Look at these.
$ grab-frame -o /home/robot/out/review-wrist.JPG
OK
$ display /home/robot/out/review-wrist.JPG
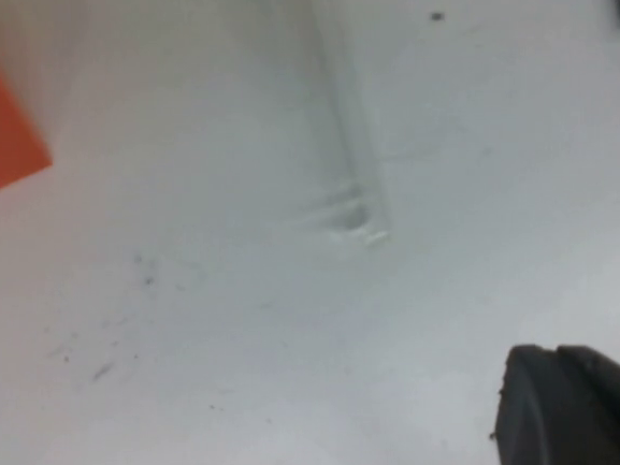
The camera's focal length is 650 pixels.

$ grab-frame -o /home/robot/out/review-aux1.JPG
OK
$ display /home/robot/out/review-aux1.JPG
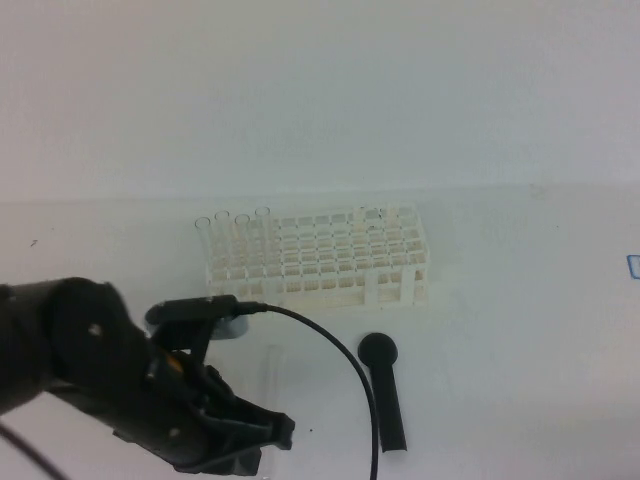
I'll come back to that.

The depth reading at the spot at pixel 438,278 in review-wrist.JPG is 20 cm.
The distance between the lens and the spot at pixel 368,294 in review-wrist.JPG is 20 cm.
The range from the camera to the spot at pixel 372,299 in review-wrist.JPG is 20 cm.
